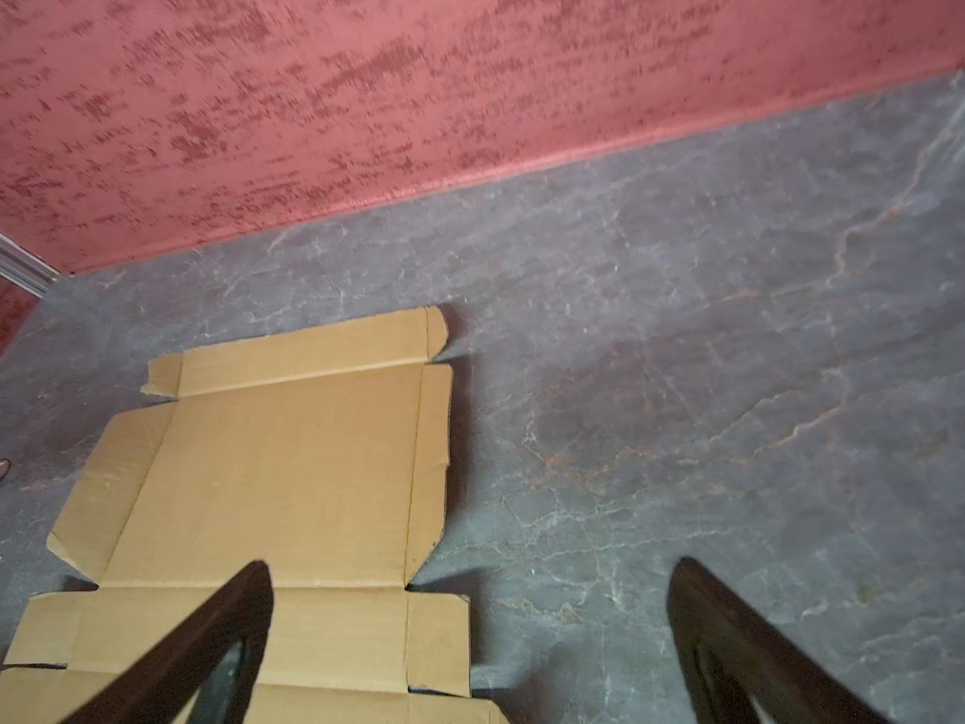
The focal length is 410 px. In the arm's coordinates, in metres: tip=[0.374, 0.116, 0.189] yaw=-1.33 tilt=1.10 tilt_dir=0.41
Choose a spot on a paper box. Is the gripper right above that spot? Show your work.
Paper box: pixel (280, 478)
Spot straight below the gripper: (559, 621)
Error right in the picture ≈ -0.213 m
Error up in the picture ≈ 0.099 m
Picture right, in the arm's axes = (cos(yaw), sin(yaw)) = (cos(-1.33), sin(-1.33)) = (0.238, -0.971)
Picture up, in the arm's axes = (-sin(yaw), cos(yaw)) = (0.971, 0.238)
Move = error right * picture right + error up * picture up = -0.213 * (0.238, -0.971) + 0.099 * (0.971, 0.238) = (0.045, 0.230) m
Goal = tip + move = (0.374, 0.116) + (0.045, 0.230) = (0.419, 0.346) m
Distance to move = sqrt(0.045^2 + 0.230^2) = 0.234 m
Lined up (within 0.02 m)? 0.234 >= 0.02, so no
